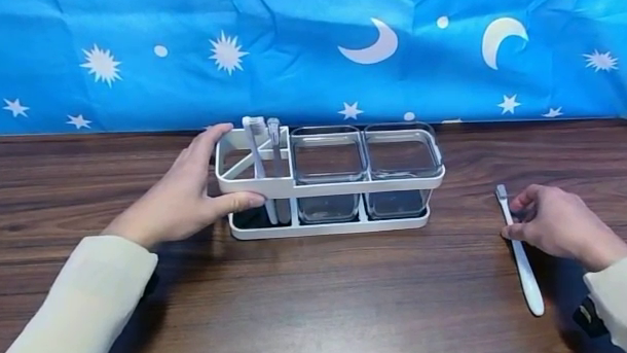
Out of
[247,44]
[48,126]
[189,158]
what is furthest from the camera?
[48,126]

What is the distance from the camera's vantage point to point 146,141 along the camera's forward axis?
671mm

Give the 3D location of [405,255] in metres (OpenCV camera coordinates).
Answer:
(0.102, 0.097, 0.524)

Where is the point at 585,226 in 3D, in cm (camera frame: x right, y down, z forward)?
(24.9, 5.0, 43.0)

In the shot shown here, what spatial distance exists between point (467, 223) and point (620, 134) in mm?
303

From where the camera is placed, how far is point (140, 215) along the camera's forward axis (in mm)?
426

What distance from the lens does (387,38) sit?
22.32 inches

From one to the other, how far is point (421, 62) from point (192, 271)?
380 millimetres

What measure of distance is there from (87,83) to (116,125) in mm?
75

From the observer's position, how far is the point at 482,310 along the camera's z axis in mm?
481

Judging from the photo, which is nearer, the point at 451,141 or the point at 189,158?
the point at 189,158

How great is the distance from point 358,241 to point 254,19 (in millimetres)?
302

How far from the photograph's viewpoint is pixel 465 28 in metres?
0.57

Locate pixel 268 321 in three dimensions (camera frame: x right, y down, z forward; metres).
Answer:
(-0.044, 0.160, 0.477)

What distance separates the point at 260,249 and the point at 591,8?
488mm

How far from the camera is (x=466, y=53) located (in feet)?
1.94

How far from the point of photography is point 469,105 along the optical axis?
0.64 m

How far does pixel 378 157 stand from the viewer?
0.64 metres

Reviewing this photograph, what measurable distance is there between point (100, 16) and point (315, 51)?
0.781ft

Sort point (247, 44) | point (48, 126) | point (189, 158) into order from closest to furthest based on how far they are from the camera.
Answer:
point (189, 158)
point (247, 44)
point (48, 126)

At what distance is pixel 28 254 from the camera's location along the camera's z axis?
1.804ft
